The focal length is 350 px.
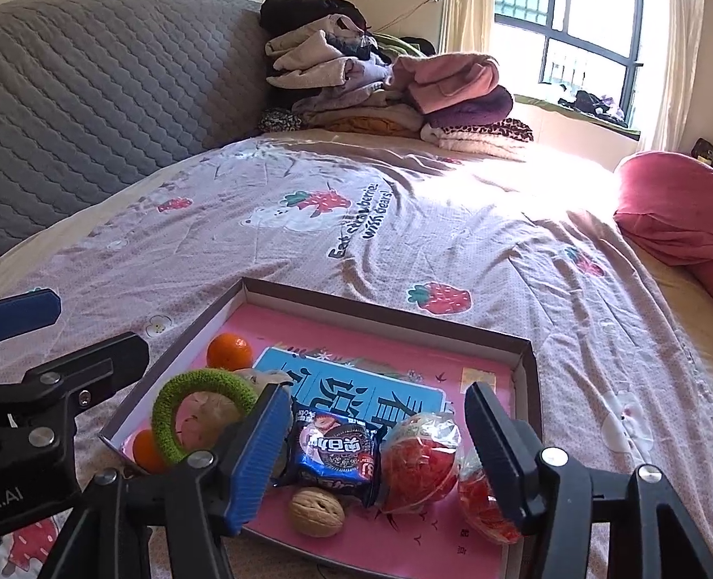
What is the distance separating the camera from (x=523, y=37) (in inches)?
89.65

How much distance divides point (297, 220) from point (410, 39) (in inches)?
93.27

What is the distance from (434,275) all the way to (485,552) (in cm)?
32.4

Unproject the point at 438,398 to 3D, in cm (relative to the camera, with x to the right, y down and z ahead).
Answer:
(6.8, 9.1, 27.5)

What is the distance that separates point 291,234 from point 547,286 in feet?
1.183

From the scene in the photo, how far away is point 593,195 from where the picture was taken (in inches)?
29.75

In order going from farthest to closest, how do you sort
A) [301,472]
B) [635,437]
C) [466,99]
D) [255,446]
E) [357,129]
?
1. [357,129]
2. [466,99]
3. [635,437]
4. [301,472]
5. [255,446]

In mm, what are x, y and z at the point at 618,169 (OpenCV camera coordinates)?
(632, -302, 633)

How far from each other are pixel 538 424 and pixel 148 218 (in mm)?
621

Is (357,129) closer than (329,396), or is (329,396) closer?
(329,396)

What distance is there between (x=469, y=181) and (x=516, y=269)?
327mm

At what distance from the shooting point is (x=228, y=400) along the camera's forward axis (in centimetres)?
20.8

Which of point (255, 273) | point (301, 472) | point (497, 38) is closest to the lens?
point (301, 472)

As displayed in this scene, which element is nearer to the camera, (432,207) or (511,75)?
(432,207)

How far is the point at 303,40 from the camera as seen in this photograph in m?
1.055

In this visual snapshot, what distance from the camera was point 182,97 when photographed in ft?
2.695

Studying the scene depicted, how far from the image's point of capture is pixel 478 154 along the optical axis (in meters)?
1.005

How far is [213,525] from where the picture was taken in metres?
0.059

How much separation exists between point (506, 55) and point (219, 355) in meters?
3.376

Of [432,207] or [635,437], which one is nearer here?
[635,437]

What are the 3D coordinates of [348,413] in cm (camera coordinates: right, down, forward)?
(-0.7, 9.7, 26.0)

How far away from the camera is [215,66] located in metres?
0.907

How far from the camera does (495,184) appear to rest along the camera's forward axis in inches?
27.53
